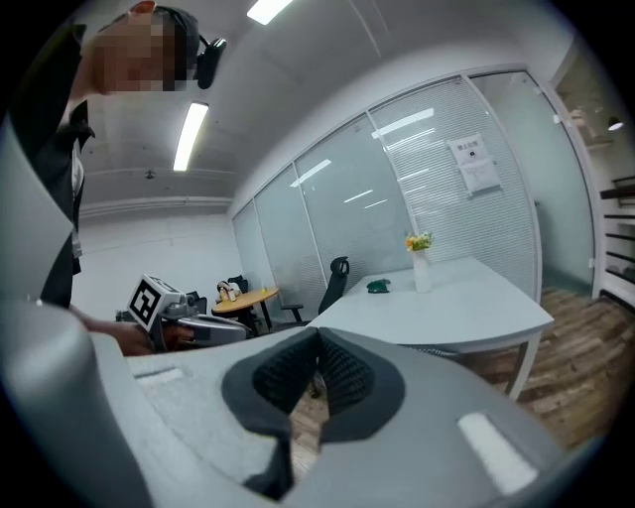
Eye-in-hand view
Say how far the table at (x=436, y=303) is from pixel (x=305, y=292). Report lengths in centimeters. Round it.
The distance is about 172 cm.
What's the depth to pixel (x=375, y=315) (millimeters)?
Around 673 mm.
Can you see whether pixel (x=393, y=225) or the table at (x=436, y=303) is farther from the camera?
Pixel (x=393, y=225) lies farther out.
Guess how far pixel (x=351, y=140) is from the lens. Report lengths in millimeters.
About 1366 mm.
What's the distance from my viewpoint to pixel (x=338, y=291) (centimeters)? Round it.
114 cm or so.
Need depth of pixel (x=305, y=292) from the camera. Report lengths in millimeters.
Estimated at 2086 mm.
